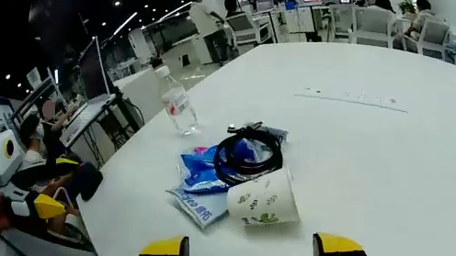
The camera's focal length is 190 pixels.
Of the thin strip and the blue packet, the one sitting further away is the thin strip.
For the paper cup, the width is 5 cm.
